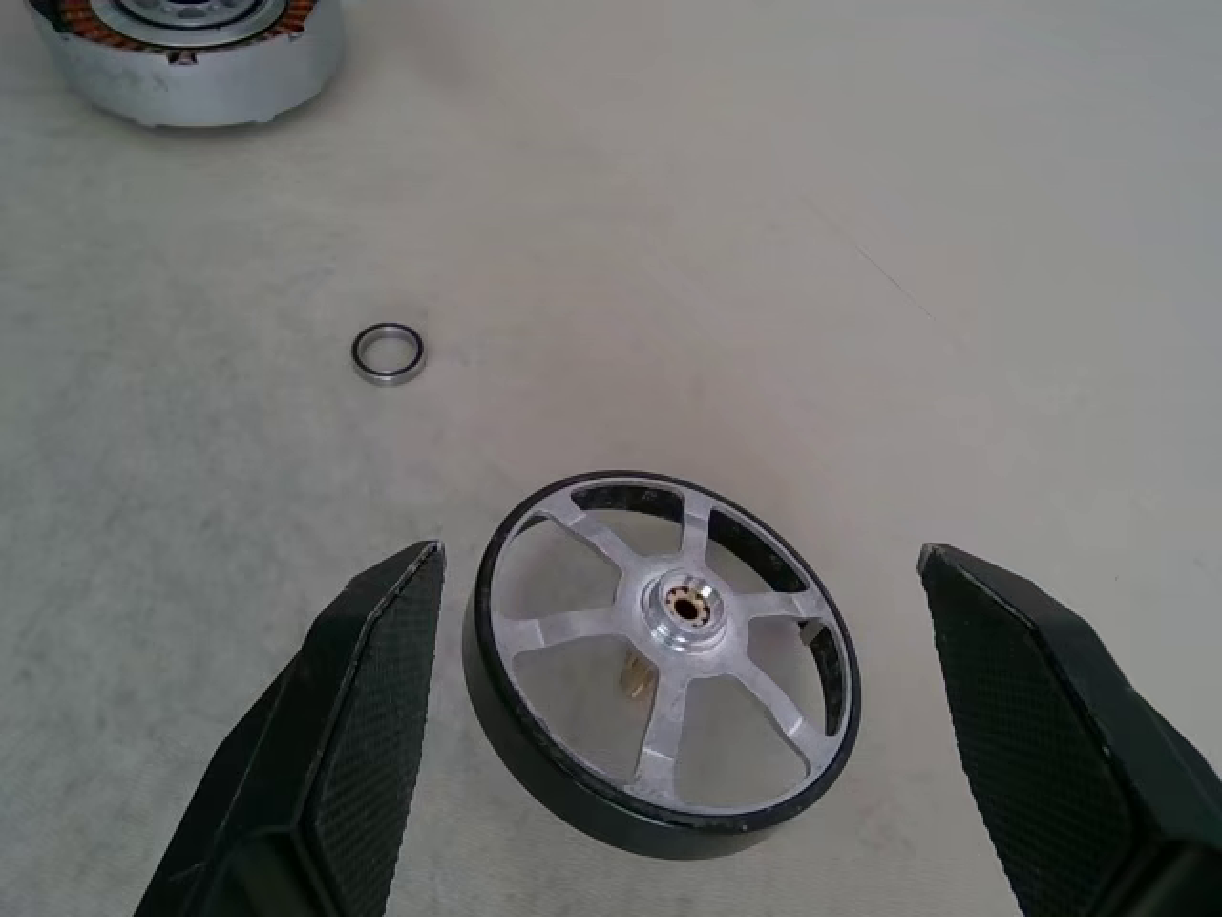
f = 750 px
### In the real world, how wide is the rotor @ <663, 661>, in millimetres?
Approximately 64 millimetres

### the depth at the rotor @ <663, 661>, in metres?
Approximately 0.122 metres

